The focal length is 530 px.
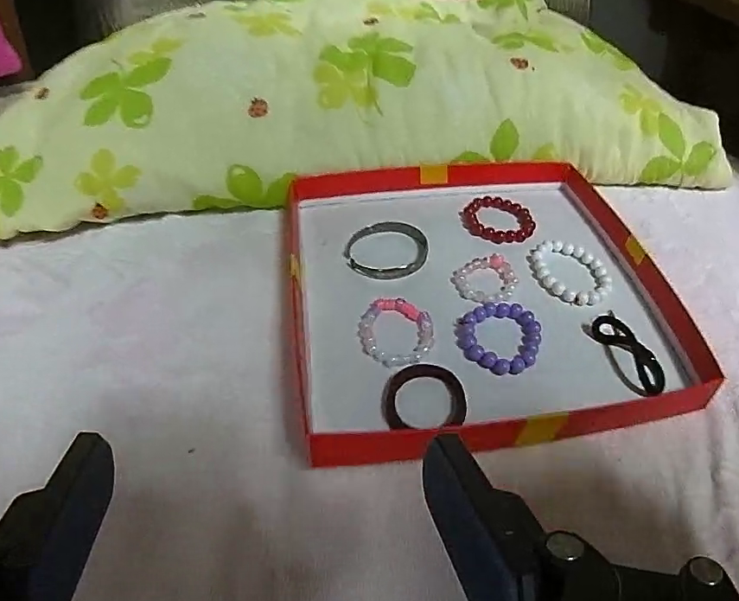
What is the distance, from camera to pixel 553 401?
30.6 cm

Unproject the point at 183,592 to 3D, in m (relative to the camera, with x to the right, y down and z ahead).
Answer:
(-0.084, 0.142, 0.218)

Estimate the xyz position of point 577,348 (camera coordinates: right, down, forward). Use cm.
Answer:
(14.1, 3.1, 33.8)

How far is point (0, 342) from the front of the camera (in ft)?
1.100

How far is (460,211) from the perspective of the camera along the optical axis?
0.453 m

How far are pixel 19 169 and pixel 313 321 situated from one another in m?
0.341

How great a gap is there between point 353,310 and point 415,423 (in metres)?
0.098

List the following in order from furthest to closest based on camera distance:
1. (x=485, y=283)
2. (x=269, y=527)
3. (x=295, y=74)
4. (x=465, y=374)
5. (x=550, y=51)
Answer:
(x=550, y=51) → (x=295, y=74) → (x=485, y=283) → (x=465, y=374) → (x=269, y=527)

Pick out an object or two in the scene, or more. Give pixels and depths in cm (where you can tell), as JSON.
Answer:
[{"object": "purple bead bracelet", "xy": [500, 337]}, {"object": "dark ring-shaped band", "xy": [425, 398]}, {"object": "black twisted hair tie", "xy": [628, 353]}, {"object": "small pink-and-clear bracelet", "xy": [481, 277]}, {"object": "pink bedspread", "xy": [110, 367], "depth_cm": 32.3}, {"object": "white bead bracelet", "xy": [570, 271]}]

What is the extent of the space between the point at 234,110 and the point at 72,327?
0.233 m

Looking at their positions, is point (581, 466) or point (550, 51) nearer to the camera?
point (581, 466)

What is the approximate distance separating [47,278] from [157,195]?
0.123 metres

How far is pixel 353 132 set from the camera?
0.449m

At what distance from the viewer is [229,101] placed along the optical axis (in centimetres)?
43.8

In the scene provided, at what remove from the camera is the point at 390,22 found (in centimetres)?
54.1

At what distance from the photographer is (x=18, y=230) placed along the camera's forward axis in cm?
42.2

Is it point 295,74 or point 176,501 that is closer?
point 176,501

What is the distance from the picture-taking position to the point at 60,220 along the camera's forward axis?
1.409 feet
